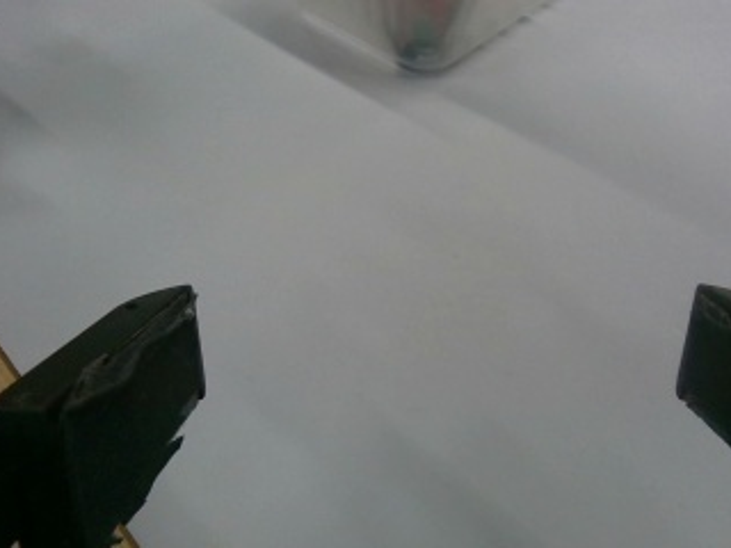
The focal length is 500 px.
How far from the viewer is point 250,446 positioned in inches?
6.96

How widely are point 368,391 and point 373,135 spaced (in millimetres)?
143

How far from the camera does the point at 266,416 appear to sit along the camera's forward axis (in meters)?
0.182

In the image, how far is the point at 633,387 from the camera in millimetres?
182

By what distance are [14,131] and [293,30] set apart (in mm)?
170

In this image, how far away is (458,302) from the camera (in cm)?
20.6

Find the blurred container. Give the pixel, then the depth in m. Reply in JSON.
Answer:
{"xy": [428, 28], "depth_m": 0.261}

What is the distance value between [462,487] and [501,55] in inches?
10.09

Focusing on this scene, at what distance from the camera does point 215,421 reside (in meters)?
0.182

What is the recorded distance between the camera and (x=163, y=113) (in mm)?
280

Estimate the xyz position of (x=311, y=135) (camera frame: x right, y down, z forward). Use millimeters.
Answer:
(-28, -74, 268)

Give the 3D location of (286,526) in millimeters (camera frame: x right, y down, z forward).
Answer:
(-25, 82, 162)

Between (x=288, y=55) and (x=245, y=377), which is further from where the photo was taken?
(x=288, y=55)

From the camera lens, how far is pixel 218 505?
0.545 feet

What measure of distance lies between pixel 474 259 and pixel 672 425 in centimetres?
10.0

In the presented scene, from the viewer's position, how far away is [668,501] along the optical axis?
0.160 meters

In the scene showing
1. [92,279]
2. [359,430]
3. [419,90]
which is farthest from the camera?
[419,90]
